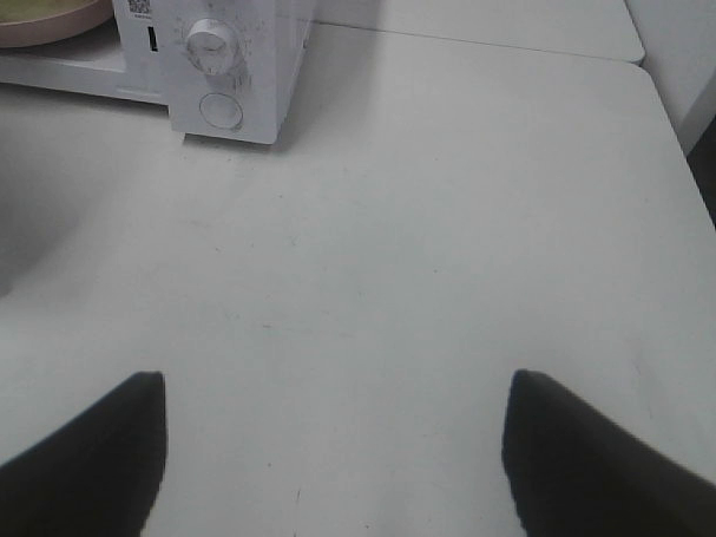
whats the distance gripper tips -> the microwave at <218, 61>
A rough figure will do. Something like 38 cm.
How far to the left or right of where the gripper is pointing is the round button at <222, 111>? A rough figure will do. Looks like 9 cm to the left.
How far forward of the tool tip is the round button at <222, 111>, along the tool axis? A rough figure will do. Estimated 41 cm.
